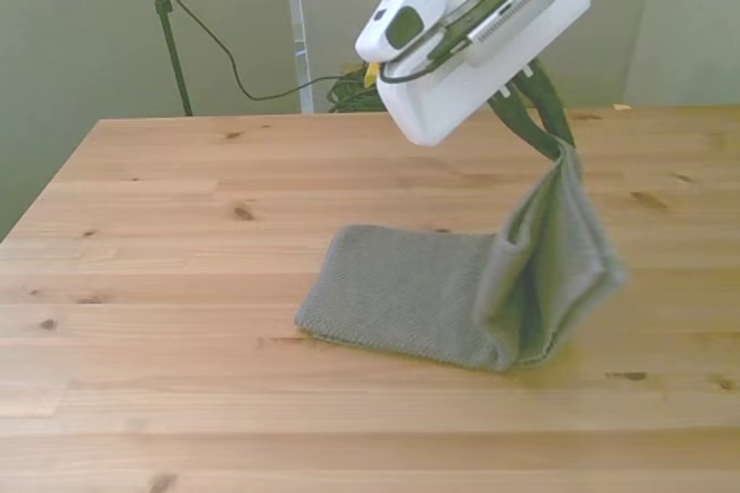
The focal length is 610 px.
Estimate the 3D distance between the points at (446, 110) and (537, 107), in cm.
8.8
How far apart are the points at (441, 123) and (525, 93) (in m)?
0.08
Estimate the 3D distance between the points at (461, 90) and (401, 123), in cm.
5.7
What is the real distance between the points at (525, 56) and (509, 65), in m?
0.02
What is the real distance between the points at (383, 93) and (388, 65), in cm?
2.4
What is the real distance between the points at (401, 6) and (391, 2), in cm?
1.5
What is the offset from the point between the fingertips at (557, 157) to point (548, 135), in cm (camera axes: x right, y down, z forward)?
-1.4, -1.9, -1.8
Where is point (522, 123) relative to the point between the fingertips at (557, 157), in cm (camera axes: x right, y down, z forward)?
-3.9, -2.9, -2.6
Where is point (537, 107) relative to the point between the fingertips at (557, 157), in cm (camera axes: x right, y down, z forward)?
-2.5, -4.3, -2.5
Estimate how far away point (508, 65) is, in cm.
50.8
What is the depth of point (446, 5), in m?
0.47
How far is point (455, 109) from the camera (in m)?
0.50
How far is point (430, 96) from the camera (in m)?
0.49
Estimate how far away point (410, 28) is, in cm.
46.6
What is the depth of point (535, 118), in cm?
53.0
